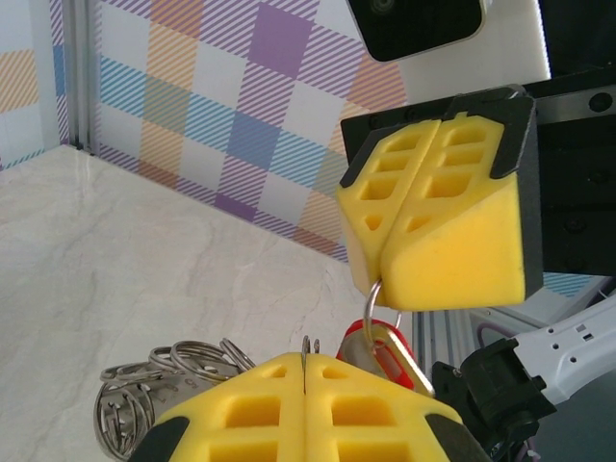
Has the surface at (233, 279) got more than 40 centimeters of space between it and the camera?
yes
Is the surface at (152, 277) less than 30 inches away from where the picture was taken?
yes
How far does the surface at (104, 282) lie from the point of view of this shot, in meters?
Looks like 0.495 meters.
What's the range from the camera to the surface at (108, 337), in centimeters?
The surface at (108, 337) sits about 43.8 centimeters away.
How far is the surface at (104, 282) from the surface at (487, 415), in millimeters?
Roughly 484 millimeters.
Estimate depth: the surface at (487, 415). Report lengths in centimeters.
It's roughly 39.4 centimeters from the lens.
